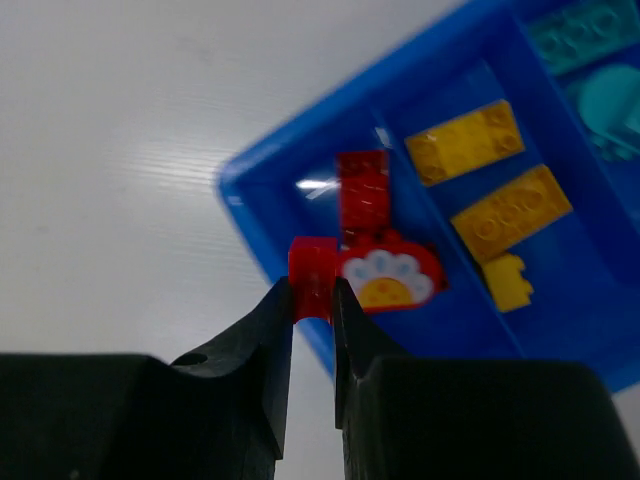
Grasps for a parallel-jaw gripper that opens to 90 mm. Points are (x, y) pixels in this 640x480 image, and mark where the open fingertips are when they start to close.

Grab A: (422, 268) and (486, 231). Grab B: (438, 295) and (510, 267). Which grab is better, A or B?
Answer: B

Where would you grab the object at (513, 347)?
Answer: [[464, 304], [499, 284]]

